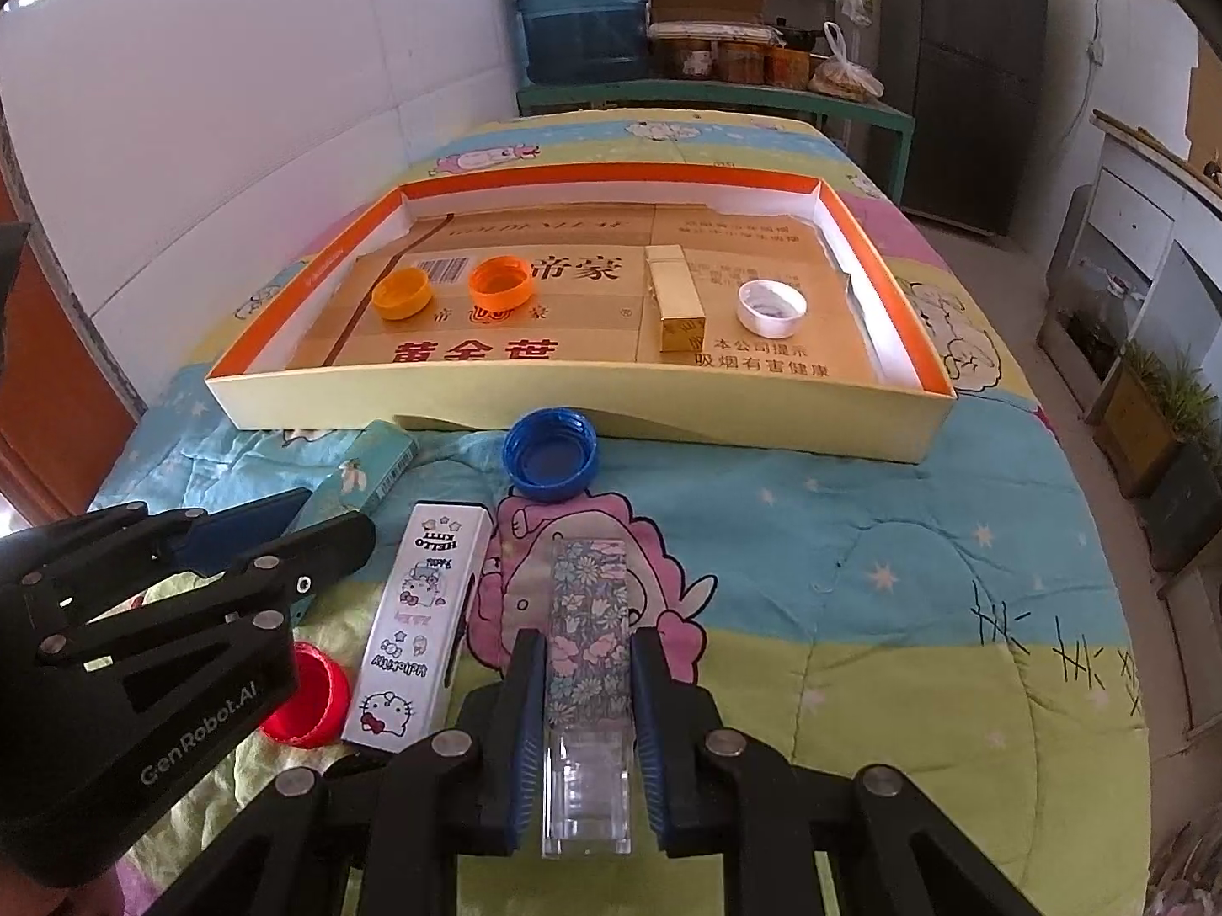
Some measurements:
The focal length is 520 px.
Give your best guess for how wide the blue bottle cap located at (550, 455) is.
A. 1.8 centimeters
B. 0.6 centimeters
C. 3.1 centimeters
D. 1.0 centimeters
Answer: C.
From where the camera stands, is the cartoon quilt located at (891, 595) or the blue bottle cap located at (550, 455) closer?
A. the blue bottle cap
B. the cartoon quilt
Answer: B.
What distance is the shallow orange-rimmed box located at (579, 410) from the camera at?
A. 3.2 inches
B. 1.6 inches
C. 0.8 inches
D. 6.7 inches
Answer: D.
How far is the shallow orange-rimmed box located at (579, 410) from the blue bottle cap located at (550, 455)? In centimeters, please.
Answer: 1.8 centimeters
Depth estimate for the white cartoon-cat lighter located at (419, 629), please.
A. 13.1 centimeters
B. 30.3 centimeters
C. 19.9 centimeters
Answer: A.
